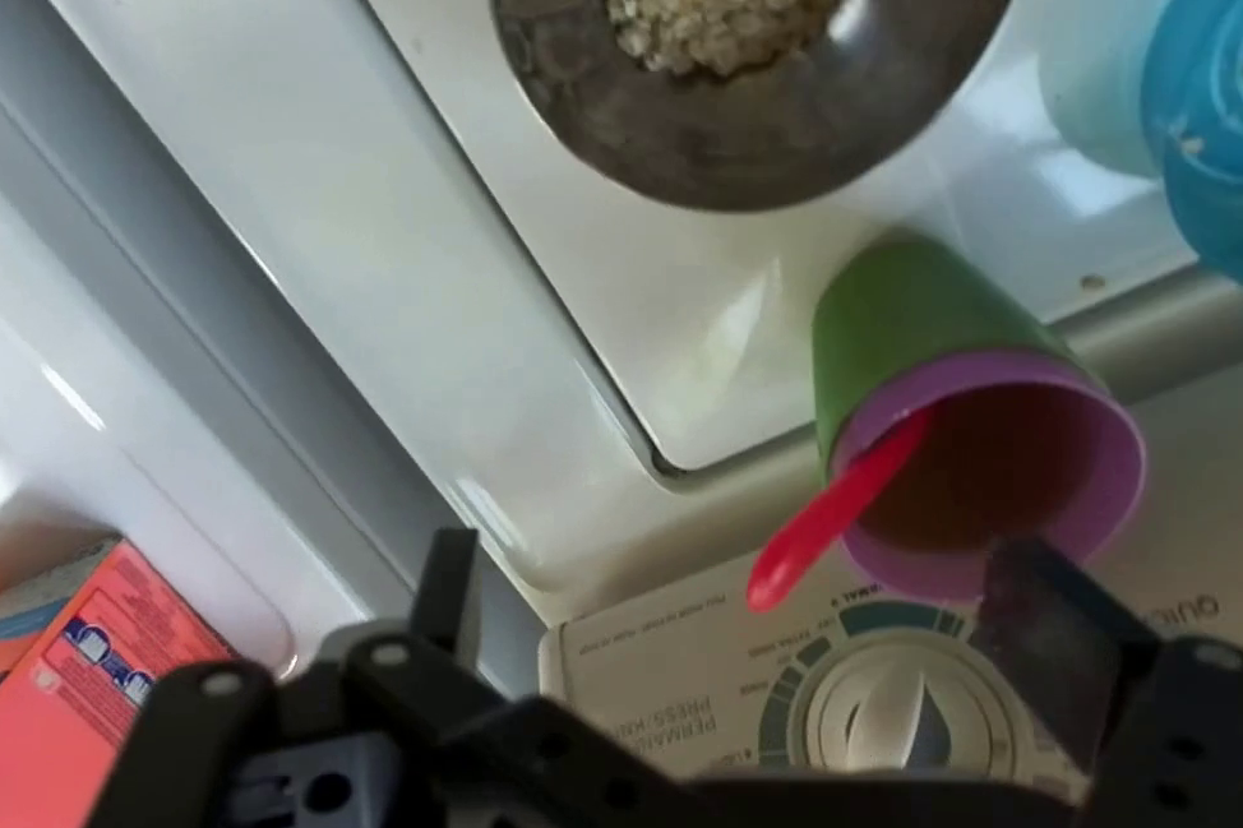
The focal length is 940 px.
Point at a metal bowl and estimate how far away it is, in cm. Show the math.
Pixel: (751, 142)
Edge pixels: (532, 105), (943, 105)
Apparent size = 943 - 532 = 411 px
Actual size: about 10.0 cm
Depth = focal length * actual size / apparent size = 940 * 10.0 / 411 = 22.9 cm
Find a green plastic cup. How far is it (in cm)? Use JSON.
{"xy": [1029, 461], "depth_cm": 27.9}
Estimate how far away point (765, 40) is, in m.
0.263
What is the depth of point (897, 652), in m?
0.312
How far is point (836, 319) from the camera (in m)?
0.293
